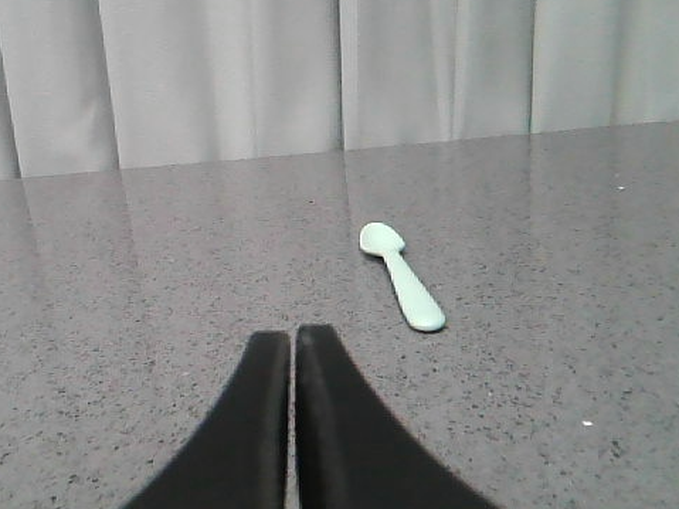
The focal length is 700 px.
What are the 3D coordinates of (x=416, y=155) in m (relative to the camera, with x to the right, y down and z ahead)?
(0.087, -0.113, 0.797)

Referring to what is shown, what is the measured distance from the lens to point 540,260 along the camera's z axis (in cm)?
50.6

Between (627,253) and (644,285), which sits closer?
(644,285)

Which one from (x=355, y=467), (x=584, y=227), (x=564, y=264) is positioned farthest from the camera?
(x=584, y=227)

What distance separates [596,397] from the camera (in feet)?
1.159

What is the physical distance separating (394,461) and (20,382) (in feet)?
1.190

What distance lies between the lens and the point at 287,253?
0.544m

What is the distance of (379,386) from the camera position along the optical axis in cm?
36.9

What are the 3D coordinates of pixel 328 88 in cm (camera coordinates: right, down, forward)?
(-1.3, -19.8, 82.1)

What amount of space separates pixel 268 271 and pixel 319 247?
5.5 cm

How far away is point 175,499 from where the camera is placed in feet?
0.232

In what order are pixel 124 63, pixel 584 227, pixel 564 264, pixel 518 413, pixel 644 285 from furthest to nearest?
pixel 124 63 > pixel 584 227 > pixel 564 264 > pixel 644 285 > pixel 518 413

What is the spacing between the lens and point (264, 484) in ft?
0.245

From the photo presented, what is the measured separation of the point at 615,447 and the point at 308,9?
2.002ft

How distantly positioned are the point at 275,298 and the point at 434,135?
17.99 inches

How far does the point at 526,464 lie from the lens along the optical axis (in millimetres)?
311

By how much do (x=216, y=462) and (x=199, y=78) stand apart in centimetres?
78.1

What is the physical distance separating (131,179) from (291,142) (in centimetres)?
19.6

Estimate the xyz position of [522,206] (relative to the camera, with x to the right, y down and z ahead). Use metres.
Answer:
(0.157, -0.042, 0.615)

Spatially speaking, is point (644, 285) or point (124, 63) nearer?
point (644, 285)

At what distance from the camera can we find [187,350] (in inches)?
16.17

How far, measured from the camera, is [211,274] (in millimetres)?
513

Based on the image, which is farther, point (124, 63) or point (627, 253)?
point (124, 63)
